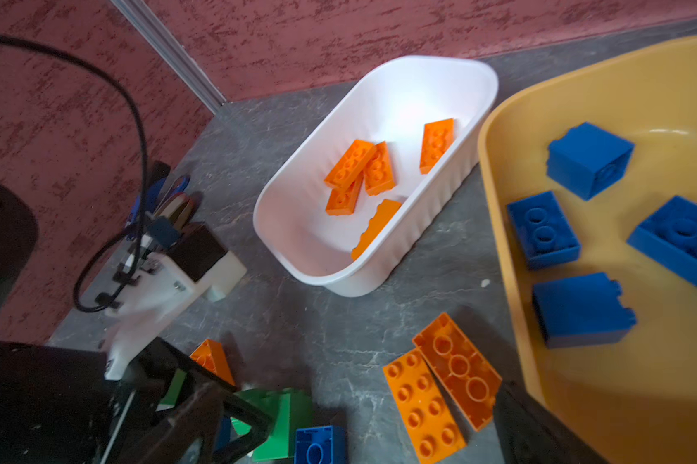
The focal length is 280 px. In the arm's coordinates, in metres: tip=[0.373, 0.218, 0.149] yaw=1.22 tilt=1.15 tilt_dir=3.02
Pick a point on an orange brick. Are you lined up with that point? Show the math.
Orange brick: at (437, 439)
Going straight down, the gripper lands at: (433, 426)
Error right in the picture ≈ 0.001 m
Error up in the picture ≈ -0.007 m
Picture right, in the arm's axes = (cos(yaw), sin(yaw)) = (cos(1.22), sin(1.22)) = (0.344, 0.939)
Picture up, in the arm's axes = (-sin(yaw), cos(yaw)) = (-0.939, 0.344)
Move = error right · picture right + error up · picture up = 0.001 · (0.344, 0.939) + (-0.007) · (-0.939, 0.344) = (0.007, -0.001) m
Goal = tip + move = (0.373, 0.218) + (0.007, -0.001) = (0.380, 0.217) m
Distance to move = √(0.007² + (-0.001)²) = 0.007 m
Lined up (within 0.02 m)? 0.007 < 0.02, so yes
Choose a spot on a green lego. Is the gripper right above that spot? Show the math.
Green lego: at (288, 405)
Going straight down, the gripper lands at: (433, 426)
Error right in the picture ≈ -0.103 m
Error up in the picture ≈ 0.016 m
Picture right, in the arm's axes = (cos(yaw), sin(yaw)) = (cos(1.22), sin(1.22)) = (0.344, 0.939)
Picture up, in the arm's axes = (-sin(yaw), cos(yaw)) = (-0.939, 0.344)
Move = error right · picture right + error up · picture up = -0.103 · (0.344, 0.939) + 0.016 · (-0.939, 0.344) = (-0.050, -0.091) m
Goal = tip + move = (0.373, 0.218) + (-0.050, -0.091) = (0.323, 0.127) m
Distance to move = √((-0.050)² + (-0.091)²) = 0.104 m
Lined up (within 0.02 m)? 0.104 ≥ 0.02, so no
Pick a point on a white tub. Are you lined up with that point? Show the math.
White tub: at (412, 91)
Going straight down, the gripper lands at: (433, 426)
Error right in the picture ≈ 0.037 m, ignoring height (the point only appears left of the landing spot because of the viewpoint)
Error up in the picture ≈ 0.310 m
Picture right, in the arm's axes = (cos(yaw), sin(yaw)) = (cos(1.22), sin(1.22)) = (0.344, 0.939)
Picture up, in the arm's axes = (-sin(yaw), cos(yaw)) = (-0.939, 0.344)
Move = error right · picture right + error up · picture up = 0.037 · (0.344, 0.939) + 0.310 · (-0.939, 0.344) = (-0.278, 0.141) m
Goal = tip + move = (0.373, 0.218) + (-0.278, 0.141) = (0.095, 0.359) m
Distance to move = √((-0.278)² + 0.141²) = 0.312 m
Lined up (within 0.02 m)? 0.312 ≥ 0.02, so no
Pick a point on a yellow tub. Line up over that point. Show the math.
Yellow tub: at (654, 396)
Going straight down, the gripper lands at: (433, 426)
Error right in the picture ≈ 0.122 m
Error up in the picture ≈ 0.010 m
Picture right, in the arm's axes = (cos(yaw), sin(yaw)) = (cos(1.22), sin(1.22)) = (0.344, 0.939)
Picture up, in the arm's axes = (-sin(yaw), cos(yaw)) = (-0.939, 0.344)
Move = error right · picture right + error up · picture up = 0.122 · (0.344, 0.939) + 0.010 · (-0.939, 0.344) = (0.033, 0.118) m
Goal = tip + move = (0.373, 0.218) + (0.033, 0.118) = (0.406, 0.336) m
Distance to move = √(0.033² + 0.118²) = 0.123 m
Lined up to begin with (within 0.02 m)? 0.123 ≥ 0.02, so no
